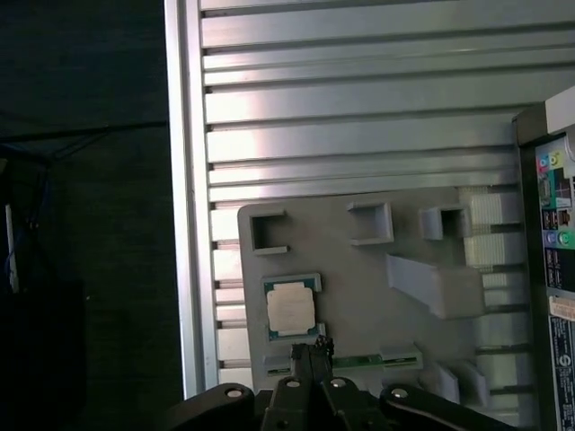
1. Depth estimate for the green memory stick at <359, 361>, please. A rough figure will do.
33 centimeters
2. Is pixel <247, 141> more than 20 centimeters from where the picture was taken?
yes
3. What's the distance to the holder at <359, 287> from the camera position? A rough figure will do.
35 centimeters
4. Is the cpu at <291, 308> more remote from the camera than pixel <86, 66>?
no
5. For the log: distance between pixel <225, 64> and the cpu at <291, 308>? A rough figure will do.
25 centimeters
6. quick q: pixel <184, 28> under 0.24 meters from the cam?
no
